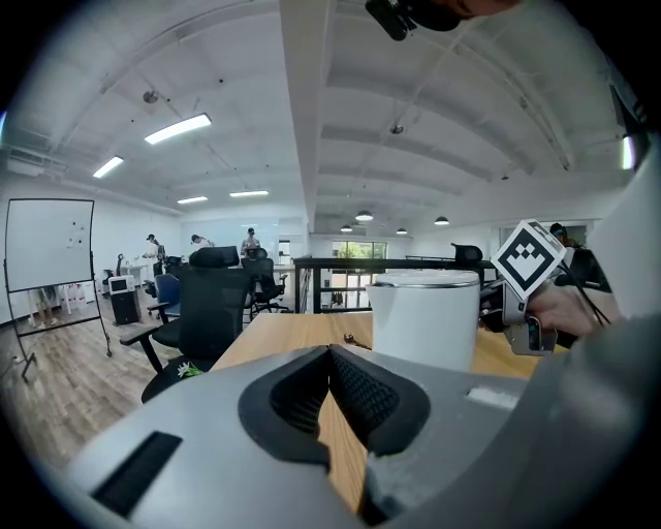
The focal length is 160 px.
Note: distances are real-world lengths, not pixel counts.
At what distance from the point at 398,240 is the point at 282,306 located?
615.1cm

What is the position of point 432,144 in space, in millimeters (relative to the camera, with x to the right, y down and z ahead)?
(2373, -2821, 2693)

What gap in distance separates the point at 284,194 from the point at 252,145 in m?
2.256

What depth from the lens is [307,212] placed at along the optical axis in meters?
4.040

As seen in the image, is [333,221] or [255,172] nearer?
[255,172]

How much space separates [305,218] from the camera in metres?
5.530

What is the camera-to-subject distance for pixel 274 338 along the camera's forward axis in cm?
51.1

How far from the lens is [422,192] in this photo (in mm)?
4979

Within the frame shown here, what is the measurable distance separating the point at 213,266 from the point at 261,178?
479.5 centimetres

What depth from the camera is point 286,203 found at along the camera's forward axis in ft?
17.382

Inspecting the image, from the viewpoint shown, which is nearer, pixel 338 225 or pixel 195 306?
pixel 195 306

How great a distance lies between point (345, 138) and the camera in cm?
290.2

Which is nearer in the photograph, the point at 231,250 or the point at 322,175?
the point at 231,250

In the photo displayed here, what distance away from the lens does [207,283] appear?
2.950ft

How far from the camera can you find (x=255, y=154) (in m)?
3.355

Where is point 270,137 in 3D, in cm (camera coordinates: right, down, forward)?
(-135.5, -287.9, 281.4)

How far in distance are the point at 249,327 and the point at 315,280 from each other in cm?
64.5

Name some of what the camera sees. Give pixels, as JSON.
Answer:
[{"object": "kettle", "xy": [423, 316]}]
